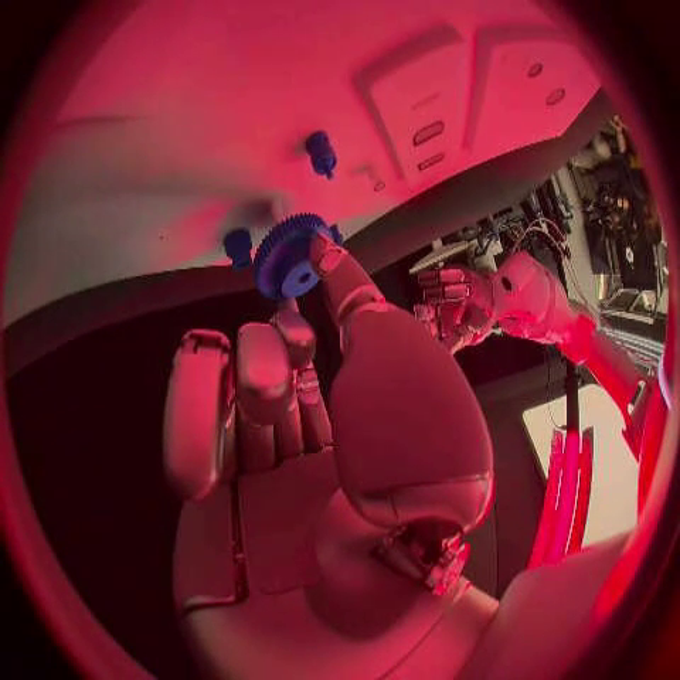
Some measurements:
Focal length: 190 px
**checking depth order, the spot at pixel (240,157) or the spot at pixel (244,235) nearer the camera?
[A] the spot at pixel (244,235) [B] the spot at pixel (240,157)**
[B]

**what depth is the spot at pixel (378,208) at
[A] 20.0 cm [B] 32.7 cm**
[A]

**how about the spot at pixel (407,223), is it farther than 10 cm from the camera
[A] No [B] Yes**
[B]

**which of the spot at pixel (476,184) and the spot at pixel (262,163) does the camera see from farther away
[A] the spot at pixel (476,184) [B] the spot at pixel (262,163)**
[A]

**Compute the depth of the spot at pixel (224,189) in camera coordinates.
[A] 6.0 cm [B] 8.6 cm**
[B]

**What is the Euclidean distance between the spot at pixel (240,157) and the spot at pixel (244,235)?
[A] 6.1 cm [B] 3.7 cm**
[A]

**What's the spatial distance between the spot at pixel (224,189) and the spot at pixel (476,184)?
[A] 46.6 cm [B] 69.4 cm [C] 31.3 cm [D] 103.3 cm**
[C]

